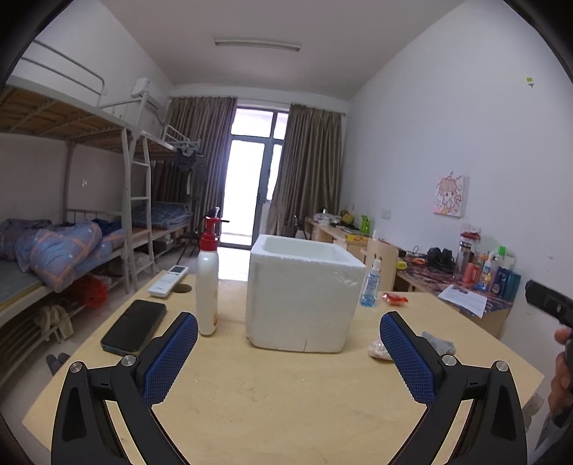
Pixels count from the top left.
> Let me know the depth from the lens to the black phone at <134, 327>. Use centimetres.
around 28.8 centimetres
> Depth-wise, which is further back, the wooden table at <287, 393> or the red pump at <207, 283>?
the red pump
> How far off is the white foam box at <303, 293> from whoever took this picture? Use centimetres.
around 31.8 centimetres
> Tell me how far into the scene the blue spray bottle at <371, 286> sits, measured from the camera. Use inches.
around 21.7 inches
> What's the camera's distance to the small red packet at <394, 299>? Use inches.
around 22.6 inches
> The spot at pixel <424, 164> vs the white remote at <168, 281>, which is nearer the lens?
the white remote at <168, 281>
